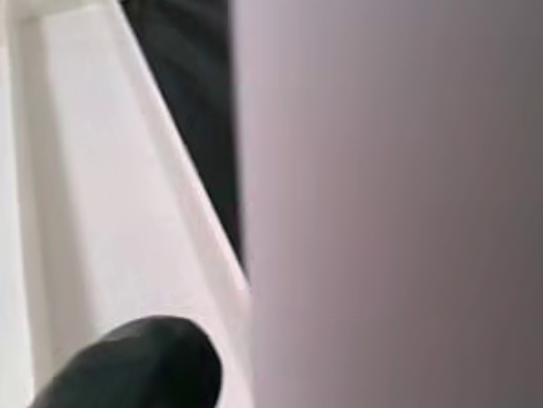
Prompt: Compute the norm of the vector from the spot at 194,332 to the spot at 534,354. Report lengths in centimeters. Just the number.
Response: 5.2

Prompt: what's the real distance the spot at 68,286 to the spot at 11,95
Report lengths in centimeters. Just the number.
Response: 15.4

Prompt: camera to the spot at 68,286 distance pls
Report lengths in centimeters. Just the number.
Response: 23.3

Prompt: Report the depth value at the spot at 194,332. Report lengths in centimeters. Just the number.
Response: 9.7

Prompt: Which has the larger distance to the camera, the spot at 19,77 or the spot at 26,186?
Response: spot at 19,77

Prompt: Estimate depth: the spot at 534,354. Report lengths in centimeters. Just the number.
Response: 5.6

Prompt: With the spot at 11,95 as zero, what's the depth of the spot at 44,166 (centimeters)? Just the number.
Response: -5.1

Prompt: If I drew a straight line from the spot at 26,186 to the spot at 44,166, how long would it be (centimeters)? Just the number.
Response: 1.7

